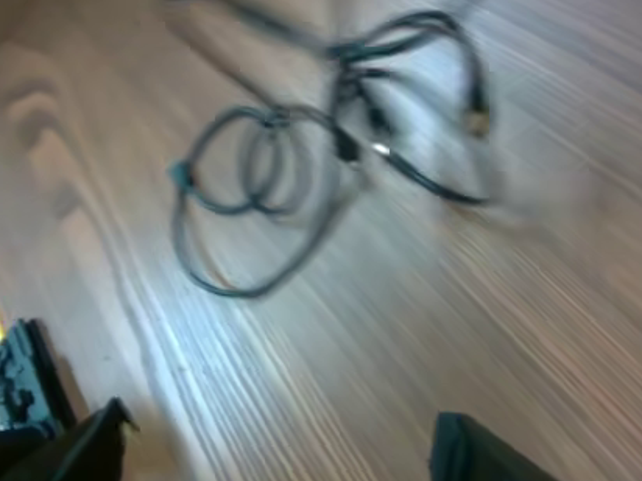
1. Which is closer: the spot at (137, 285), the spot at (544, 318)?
The spot at (544, 318)
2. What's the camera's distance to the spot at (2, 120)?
63.0 cm
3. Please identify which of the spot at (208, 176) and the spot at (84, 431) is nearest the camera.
The spot at (84, 431)
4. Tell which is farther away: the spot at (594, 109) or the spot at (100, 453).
The spot at (594, 109)
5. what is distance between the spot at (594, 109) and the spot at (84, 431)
33.5 cm
